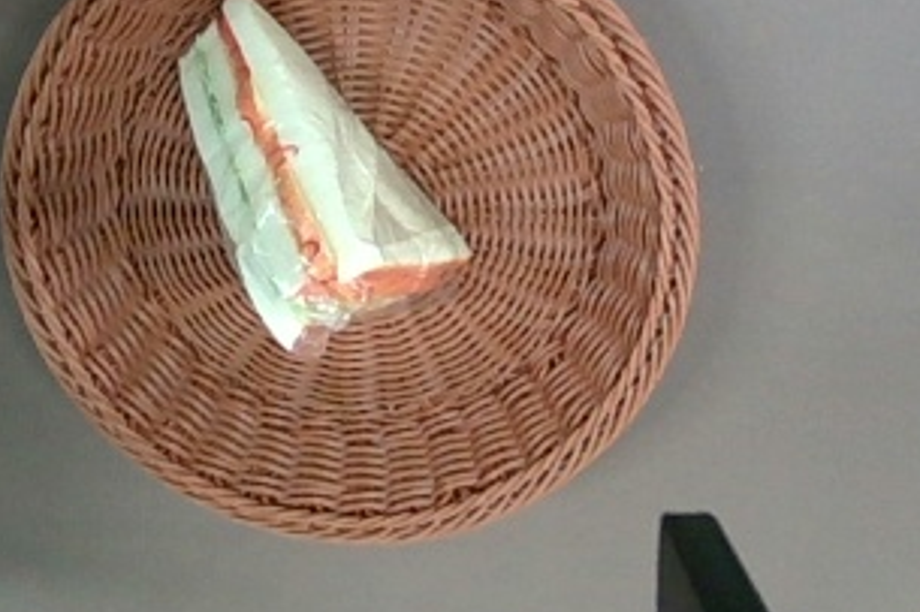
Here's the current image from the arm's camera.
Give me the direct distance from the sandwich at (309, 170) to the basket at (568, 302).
Approx. 0.159 meters.
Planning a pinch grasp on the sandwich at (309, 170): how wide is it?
Approx. 0.071 meters.
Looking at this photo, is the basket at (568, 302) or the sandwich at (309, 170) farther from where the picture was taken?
The basket.
